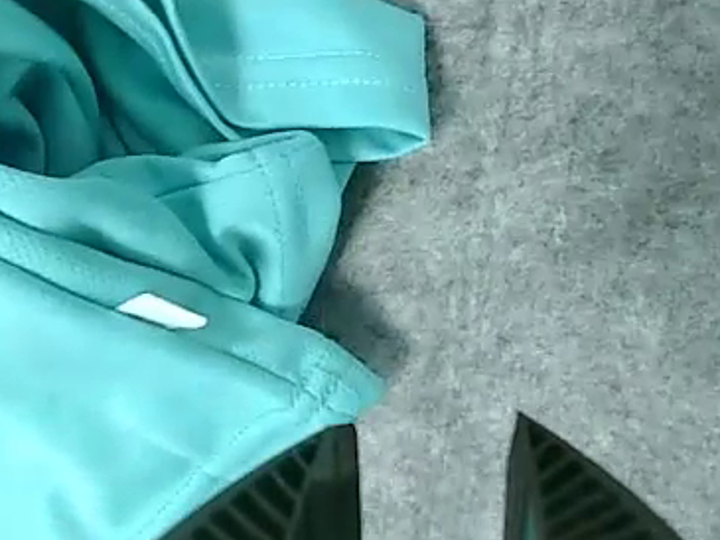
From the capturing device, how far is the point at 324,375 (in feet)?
0.682

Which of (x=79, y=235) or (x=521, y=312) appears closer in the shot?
(x=79, y=235)

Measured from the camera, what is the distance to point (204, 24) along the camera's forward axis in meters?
0.203

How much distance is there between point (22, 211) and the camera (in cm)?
16.8

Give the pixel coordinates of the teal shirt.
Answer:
(16, 278)

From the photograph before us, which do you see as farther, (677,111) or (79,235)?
(677,111)

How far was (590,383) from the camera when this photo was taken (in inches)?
8.62

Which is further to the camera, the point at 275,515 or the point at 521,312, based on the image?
the point at 521,312

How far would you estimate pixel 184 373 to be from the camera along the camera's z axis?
197mm

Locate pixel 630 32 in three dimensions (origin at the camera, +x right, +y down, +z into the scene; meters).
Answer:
(0.064, -0.056, 0.210)

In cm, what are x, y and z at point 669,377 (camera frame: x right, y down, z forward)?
(7.6, 2.6, 21.5)

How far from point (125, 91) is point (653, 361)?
14.1 centimetres

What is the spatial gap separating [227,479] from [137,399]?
3.5 cm

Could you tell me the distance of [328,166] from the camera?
20.2cm

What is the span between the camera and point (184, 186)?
0.199 m

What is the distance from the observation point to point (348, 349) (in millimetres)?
233

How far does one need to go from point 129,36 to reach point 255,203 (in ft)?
0.156

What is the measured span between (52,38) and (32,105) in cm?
1.8
